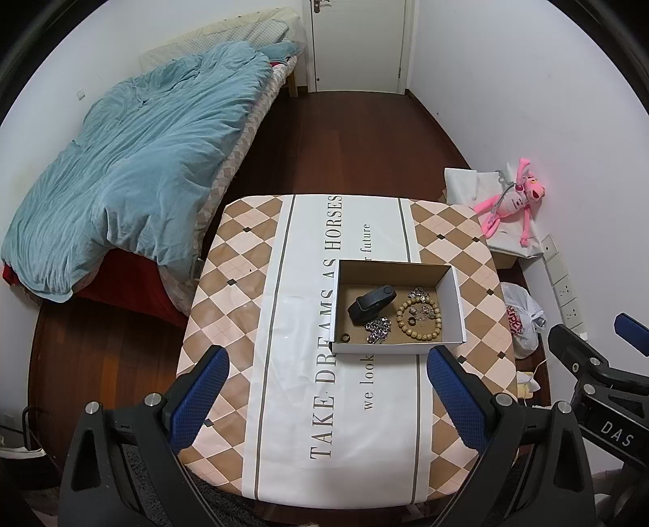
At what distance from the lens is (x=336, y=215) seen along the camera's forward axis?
0.48 m

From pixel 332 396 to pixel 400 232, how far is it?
12.49 inches

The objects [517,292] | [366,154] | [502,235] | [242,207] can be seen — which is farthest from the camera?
[366,154]

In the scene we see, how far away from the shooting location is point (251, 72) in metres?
0.78

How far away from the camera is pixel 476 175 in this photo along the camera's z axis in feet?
2.90

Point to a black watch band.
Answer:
(371, 305)

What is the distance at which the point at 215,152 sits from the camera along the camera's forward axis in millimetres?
521

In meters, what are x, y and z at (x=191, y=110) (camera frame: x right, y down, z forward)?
(-0.439, -0.542, 0.594)

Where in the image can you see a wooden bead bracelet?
[418, 318]

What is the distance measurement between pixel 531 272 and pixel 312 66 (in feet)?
7.47

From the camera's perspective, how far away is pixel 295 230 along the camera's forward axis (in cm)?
46.8

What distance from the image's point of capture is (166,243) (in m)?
0.39

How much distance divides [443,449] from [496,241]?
0.76 m

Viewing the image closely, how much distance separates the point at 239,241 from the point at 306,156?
3.469 feet

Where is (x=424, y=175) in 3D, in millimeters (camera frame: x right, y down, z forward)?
(548, -555, 1225)

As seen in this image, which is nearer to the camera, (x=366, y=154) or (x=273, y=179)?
(x=273, y=179)

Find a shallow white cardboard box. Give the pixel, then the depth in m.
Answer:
(457, 300), 0.312 m

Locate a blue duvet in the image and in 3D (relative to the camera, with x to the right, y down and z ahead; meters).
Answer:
(142, 170), at (-0.370, -0.212, 0.370)

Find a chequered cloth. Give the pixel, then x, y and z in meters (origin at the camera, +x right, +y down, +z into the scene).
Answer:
(239, 260), at (-0.157, -0.028, 0.439)

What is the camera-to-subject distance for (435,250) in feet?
1.44

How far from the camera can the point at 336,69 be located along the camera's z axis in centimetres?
167.8

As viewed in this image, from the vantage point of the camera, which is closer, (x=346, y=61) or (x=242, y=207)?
(x=242, y=207)

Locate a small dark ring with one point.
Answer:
(345, 337)
